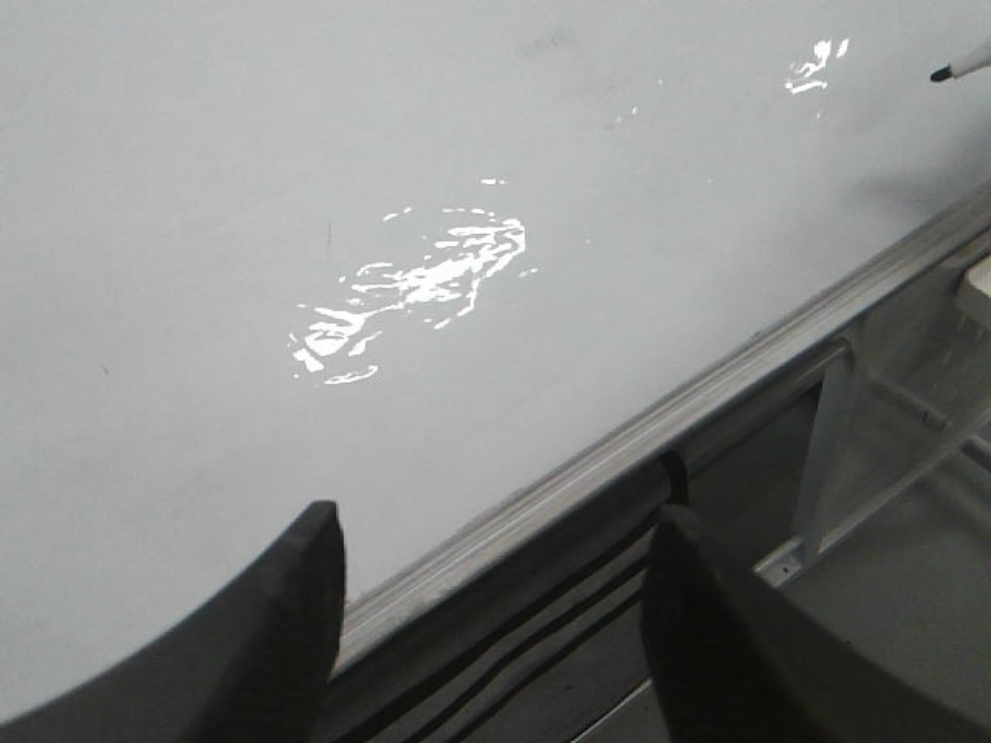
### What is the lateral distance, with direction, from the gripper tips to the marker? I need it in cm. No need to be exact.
right by 18

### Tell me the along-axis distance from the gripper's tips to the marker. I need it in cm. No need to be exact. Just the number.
23

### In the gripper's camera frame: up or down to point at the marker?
up

